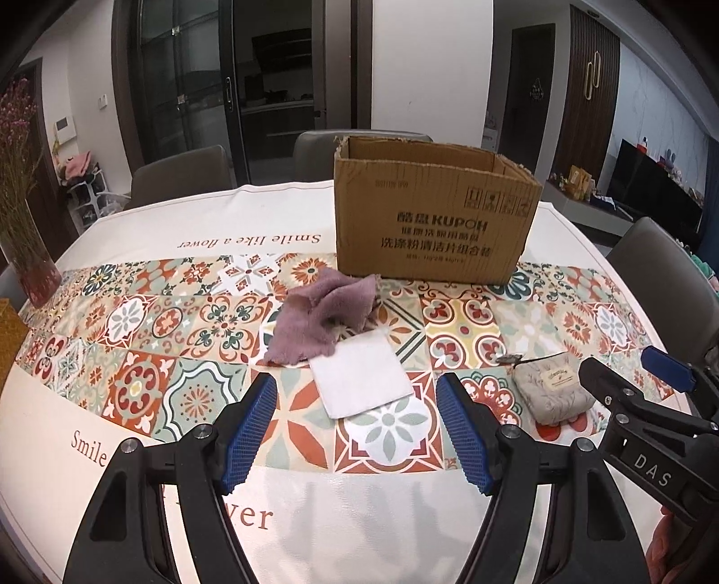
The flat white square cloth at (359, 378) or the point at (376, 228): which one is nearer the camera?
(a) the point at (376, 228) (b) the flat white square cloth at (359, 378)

b

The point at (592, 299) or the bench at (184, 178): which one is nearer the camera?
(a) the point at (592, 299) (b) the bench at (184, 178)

a

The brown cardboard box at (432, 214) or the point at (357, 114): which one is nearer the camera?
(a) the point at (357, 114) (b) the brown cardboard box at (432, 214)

b

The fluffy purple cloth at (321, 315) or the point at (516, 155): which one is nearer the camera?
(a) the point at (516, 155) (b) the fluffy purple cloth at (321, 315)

b

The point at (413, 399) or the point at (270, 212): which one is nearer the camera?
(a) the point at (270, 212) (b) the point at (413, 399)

b

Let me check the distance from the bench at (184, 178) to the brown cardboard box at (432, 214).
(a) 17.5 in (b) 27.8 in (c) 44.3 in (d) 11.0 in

b

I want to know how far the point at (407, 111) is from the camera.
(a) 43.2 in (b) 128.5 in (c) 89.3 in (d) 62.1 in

a

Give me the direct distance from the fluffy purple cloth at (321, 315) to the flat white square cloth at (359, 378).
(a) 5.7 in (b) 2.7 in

b

